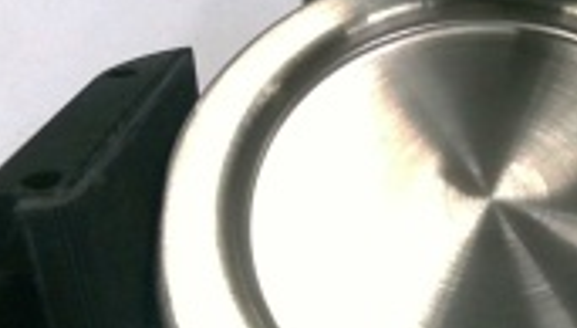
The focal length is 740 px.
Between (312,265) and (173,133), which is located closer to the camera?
(312,265)

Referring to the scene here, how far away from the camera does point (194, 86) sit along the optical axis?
0.104m

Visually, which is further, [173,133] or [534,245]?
[173,133]

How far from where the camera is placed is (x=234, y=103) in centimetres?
8.6

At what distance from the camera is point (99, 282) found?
80 mm

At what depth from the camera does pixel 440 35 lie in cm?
8.6

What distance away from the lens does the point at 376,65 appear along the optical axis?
0.086m

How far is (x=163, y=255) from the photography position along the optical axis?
7.9 centimetres

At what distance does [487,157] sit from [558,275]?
1.5 centimetres

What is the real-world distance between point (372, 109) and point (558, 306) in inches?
1.18

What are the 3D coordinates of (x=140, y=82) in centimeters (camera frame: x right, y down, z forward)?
(-1.8, -1.0, 9.7)

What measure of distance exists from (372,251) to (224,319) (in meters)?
0.016

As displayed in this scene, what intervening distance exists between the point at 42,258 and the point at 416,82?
43 millimetres

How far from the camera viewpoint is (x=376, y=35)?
0.087m

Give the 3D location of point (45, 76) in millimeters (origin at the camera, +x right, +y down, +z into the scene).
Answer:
(-90, -34, 303)

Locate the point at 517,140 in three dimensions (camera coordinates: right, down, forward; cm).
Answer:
(2.5, -0.3, 7.8)

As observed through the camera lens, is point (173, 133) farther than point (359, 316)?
Yes

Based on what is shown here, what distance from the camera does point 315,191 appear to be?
80 mm

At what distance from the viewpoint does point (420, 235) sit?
0.075 m
